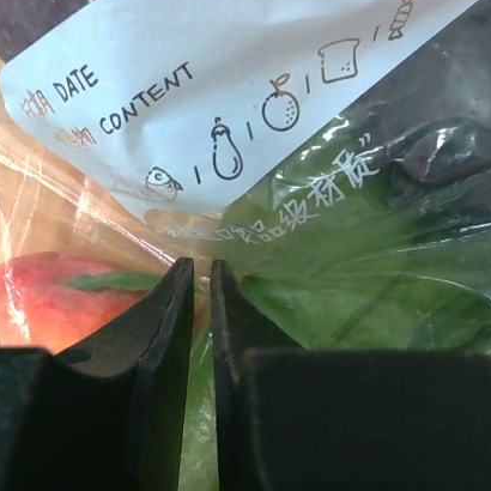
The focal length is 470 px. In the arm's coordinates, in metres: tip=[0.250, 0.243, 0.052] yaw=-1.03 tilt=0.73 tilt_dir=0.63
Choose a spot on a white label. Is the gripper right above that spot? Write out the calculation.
White label: at (189, 80)
Going straight down, the gripper lands at: (212, 245)
Gap right in the picture ≈ 0.002 m
Gap up in the picture ≈ 0.055 m
Picture right, in the arm's axes = (cos(yaw), sin(yaw)) = (cos(-1.03), sin(-1.03)) = (0.515, -0.857)
Picture up, in the arm's axes = (-sin(yaw), cos(yaw)) = (0.857, 0.515)
Move = gap right · picture right + gap up · picture up = 0.002 · (0.515, -0.857) + 0.055 · (0.857, 0.515) = (0.048, 0.027) m
Target = tip + move = (0.250, 0.243) + (0.048, 0.027) = (0.298, 0.270) m
Distance to move = √(0.048² + 0.027²) = 0.055 m
Lined up (within 0.02 m)? 0.055 ≥ 0.02, so no
